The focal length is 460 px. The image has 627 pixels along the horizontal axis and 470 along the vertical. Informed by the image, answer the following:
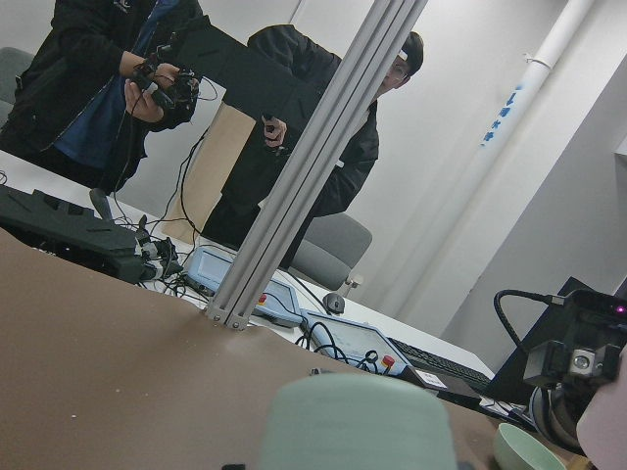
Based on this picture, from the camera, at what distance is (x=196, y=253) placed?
1183 mm

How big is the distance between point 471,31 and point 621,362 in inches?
112.55

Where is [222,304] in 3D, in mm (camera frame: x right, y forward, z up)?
(-143, 718, -105)

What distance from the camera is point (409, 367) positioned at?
1.13 meters

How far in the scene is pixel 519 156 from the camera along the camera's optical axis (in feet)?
8.47

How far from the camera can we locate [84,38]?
4.307 feet

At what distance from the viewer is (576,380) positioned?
360 mm

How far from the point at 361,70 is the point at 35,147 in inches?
45.62

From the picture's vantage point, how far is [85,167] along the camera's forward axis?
1.48 meters

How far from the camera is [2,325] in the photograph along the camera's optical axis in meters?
0.47

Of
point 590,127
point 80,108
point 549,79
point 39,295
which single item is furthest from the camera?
point 549,79

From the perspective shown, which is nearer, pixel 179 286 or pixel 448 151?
pixel 179 286

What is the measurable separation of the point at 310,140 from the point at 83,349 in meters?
0.40

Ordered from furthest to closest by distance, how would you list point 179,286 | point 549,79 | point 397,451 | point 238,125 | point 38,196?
point 549,79 > point 238,125 > point 179,286 > point 38,196 > point 397,451

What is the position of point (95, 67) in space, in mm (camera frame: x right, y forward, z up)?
(-644, 1342, 504)

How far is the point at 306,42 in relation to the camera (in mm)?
1510

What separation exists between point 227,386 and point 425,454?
40.3 cm

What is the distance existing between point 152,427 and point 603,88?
8.680ft

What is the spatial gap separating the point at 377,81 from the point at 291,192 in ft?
0.67

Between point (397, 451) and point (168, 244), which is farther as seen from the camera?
point (168, 244)

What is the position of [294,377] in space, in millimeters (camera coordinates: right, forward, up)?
(-29, 687, -211)

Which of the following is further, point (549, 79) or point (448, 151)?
point (448, 151)

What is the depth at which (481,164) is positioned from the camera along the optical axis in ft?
8.78
